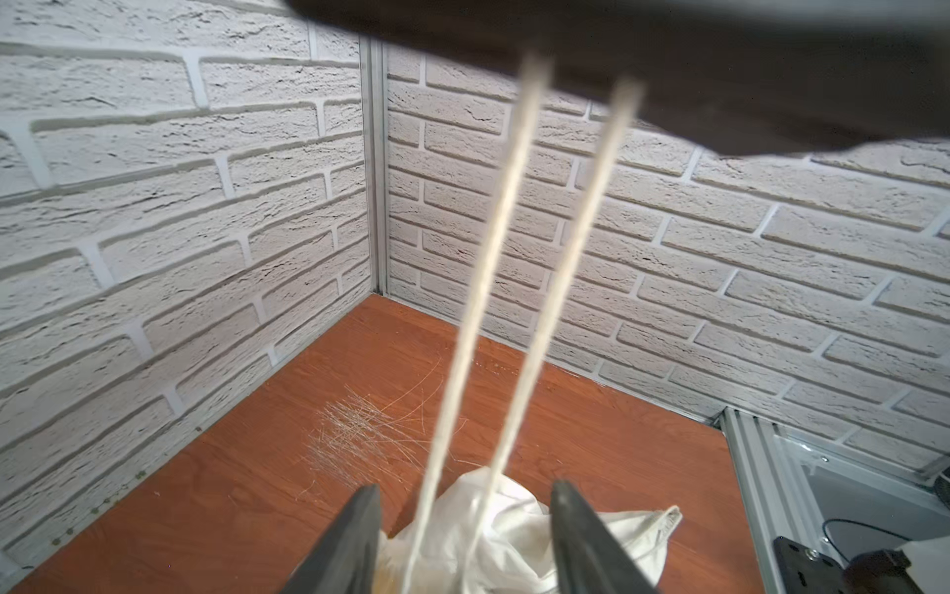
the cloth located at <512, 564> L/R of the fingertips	right
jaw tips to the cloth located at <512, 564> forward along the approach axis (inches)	4.1
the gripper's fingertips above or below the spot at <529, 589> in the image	above
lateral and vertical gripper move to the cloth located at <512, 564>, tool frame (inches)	right 1.6 / down 9.2
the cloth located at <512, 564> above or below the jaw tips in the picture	below
